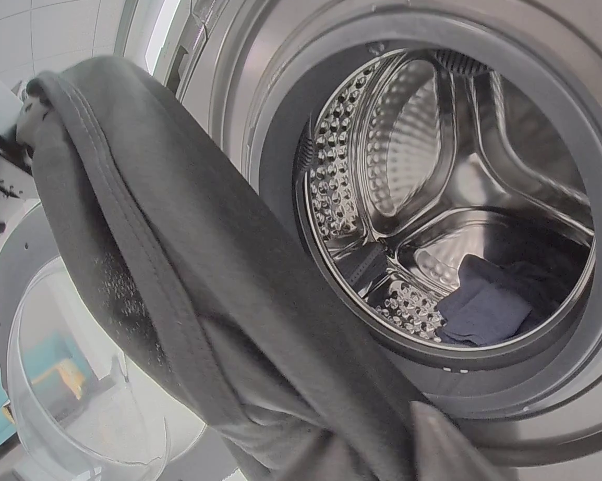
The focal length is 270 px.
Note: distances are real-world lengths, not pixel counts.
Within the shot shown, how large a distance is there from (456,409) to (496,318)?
0.373 feet

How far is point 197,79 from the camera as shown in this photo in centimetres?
27.5

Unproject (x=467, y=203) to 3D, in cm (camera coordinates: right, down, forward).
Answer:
(25.9, -6.4, 37.5)

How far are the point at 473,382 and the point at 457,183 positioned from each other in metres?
0.304

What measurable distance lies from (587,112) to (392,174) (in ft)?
1.342

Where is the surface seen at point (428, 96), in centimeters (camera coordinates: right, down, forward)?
(18.7, -23.4, 36.9)

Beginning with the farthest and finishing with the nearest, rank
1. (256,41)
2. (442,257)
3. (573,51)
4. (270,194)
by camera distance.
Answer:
(442,257) → (270,194) → (256,41) → (573,51)

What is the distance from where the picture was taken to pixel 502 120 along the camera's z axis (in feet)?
0.946

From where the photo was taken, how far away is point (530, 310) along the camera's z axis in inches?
8.18

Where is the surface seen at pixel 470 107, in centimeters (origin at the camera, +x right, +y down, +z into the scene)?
(22.9, -19.9, 31.5)

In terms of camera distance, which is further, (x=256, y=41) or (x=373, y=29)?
(x=256, y=41)

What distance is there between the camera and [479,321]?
24.6 cm

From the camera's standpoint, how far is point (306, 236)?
336mm

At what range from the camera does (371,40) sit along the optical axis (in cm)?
12.7

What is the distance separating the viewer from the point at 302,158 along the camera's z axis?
290mm

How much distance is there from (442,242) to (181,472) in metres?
0.552

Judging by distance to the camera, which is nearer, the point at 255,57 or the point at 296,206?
the point at 255,57

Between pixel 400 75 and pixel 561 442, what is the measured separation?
1.669 ft

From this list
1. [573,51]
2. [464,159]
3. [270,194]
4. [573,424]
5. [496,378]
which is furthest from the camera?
[464,159]

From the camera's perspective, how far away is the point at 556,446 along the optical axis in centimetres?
11.1

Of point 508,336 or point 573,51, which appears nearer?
point 573,51

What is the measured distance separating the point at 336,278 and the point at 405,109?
0.994 feet

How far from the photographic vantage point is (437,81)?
34.9 cm
